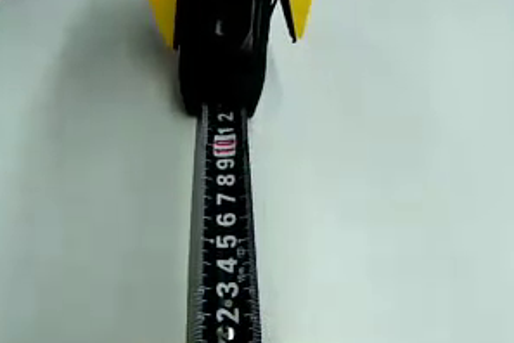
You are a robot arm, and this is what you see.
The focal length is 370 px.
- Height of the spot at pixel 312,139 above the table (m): 0.000
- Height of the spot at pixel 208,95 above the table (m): 0.021
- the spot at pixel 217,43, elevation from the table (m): 0.048
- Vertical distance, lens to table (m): 0.142
